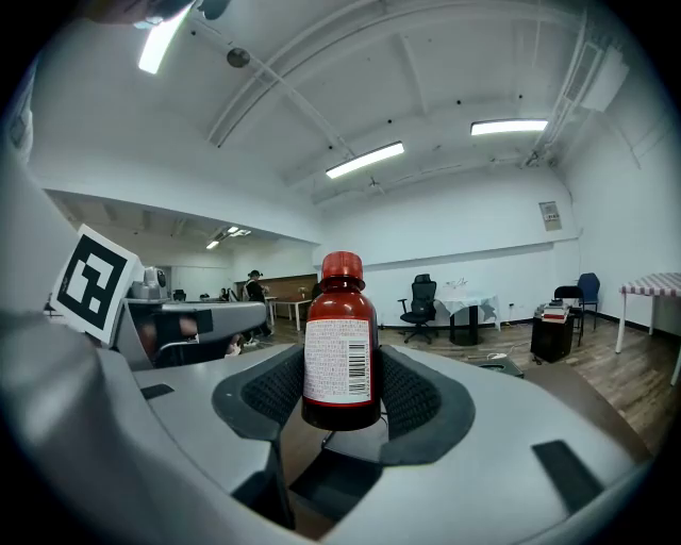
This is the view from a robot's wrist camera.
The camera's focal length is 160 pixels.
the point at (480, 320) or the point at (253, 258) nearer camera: The point at (480, 320)
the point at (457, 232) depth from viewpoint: 9.5 ft
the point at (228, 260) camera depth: 23.9 ft
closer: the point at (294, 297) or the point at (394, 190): The point at (394, 190)
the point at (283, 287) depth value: 17.8 ft
